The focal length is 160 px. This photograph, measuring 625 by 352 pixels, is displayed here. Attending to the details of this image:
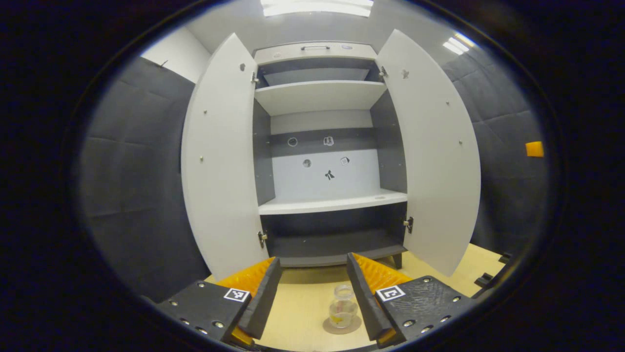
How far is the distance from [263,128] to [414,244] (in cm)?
75.4

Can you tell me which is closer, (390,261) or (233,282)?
(233,282)

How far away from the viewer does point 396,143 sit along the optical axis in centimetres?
49.3

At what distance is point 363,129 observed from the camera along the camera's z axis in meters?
0.705

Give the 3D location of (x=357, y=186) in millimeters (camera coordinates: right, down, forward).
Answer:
(221, 40, 724)

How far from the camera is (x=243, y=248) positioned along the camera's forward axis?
33.4 centimetres

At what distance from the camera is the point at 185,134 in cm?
18.5

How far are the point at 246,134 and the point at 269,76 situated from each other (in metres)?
0.407

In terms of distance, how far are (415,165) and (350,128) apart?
0.412 m

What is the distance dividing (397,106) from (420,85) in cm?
15.9

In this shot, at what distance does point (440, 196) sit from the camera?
0.913ft

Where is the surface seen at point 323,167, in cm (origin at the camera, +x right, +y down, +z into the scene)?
(5.8, -5.7, 72.4)

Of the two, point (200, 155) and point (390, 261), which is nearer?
point (200, 155)

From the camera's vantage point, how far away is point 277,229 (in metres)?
0.660

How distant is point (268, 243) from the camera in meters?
0.511

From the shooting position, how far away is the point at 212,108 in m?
0.243

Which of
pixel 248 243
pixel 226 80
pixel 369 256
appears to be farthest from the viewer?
pixel 369 256

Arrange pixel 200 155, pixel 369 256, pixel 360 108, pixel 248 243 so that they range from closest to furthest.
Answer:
pixel 200 155 < pixel 248 243 < pixel 369 256 < pixel 360 108

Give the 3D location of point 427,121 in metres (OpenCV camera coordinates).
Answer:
(0.291, -0.162, 0.288)

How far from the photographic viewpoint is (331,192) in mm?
729

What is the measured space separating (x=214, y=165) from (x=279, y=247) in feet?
1.519

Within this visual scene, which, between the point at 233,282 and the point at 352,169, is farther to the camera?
the point at 352,169

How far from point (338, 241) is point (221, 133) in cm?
59.1
